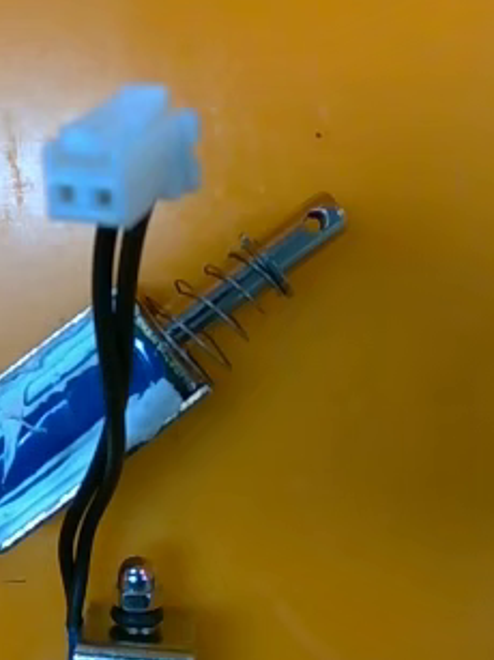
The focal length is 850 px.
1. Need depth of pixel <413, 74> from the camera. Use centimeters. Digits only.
10.2
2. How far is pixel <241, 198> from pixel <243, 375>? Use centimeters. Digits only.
2.1
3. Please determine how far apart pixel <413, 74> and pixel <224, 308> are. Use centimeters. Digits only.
3.6
